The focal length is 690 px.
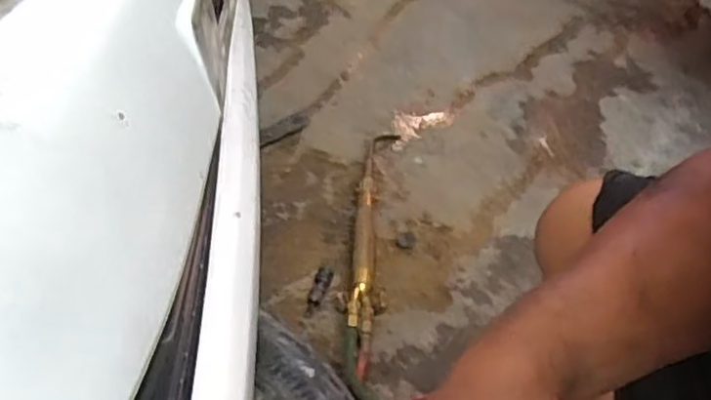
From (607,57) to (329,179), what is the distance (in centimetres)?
65.2

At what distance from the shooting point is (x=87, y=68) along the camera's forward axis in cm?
37.2

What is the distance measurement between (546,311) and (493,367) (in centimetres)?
4.9

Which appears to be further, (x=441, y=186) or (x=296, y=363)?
(x=441, y=186)

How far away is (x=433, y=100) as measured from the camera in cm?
123.7

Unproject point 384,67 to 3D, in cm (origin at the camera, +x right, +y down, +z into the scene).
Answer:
(5.3, -24.2, 126.9)

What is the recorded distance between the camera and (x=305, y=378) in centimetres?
63.5

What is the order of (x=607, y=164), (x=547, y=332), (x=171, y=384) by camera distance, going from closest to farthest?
(x=547, y=332), (x=171, y=384), (x=607, y=164)

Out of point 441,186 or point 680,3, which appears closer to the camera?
point 441,186

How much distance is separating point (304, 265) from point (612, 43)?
814mm

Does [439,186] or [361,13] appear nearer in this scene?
[439,186]

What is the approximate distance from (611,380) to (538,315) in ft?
0.190

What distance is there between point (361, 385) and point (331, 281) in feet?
0.486

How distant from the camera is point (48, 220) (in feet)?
0.997

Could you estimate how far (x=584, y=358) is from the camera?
0.343 metres

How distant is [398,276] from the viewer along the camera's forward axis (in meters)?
0.936

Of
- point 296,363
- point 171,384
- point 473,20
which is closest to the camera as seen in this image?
point 171,384

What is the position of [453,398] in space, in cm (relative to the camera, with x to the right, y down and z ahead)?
(4.3, 8.8, 30.6)

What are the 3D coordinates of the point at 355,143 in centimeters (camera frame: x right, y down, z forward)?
(0.1, -8.8, 108.4)

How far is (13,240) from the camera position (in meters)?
0.284

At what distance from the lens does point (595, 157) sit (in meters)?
1.161

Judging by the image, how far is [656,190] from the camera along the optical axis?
432mm

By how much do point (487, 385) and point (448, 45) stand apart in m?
1.331
